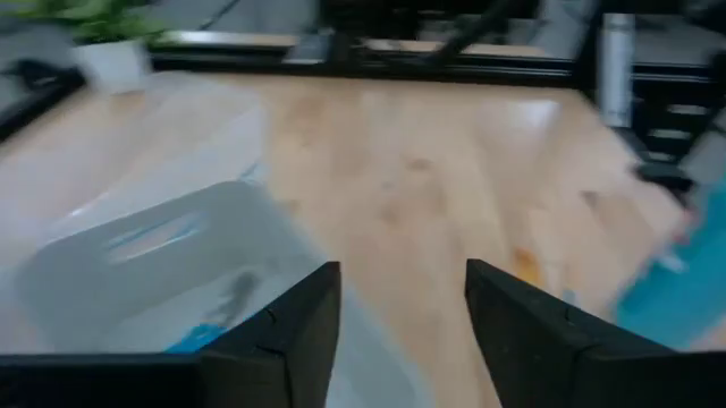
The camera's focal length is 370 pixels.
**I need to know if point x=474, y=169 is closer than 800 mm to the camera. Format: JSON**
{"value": true}

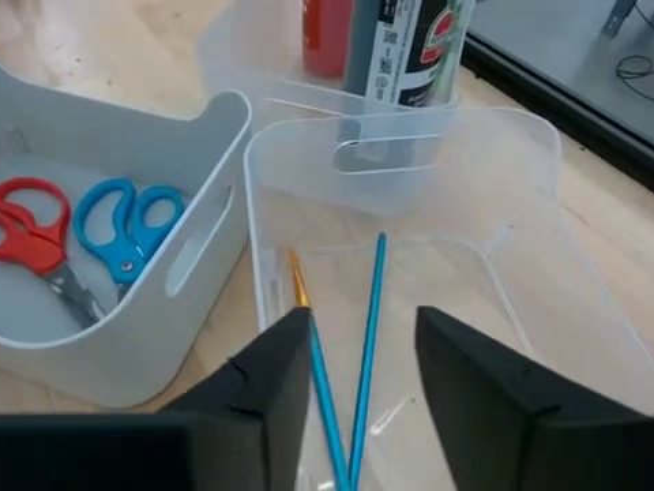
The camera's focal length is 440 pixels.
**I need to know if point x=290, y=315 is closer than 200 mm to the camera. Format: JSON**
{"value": true}

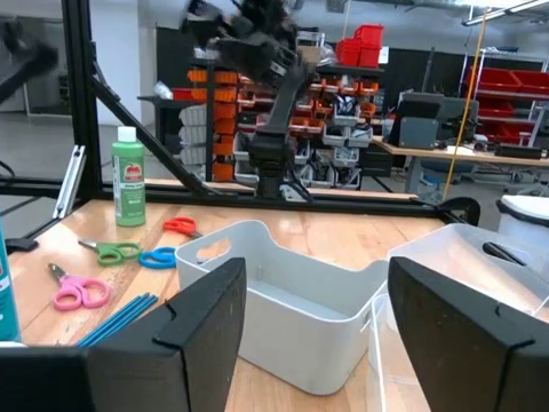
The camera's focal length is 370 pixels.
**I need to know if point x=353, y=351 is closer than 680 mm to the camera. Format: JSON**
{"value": true}

